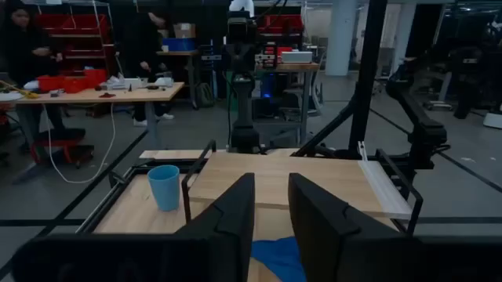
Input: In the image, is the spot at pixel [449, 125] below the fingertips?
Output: No.
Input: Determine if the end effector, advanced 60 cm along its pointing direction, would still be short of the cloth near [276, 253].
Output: No.
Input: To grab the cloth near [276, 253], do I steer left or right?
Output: Right.
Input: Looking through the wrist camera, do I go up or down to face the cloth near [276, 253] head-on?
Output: Down.
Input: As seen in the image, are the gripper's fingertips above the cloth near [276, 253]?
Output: Yes.
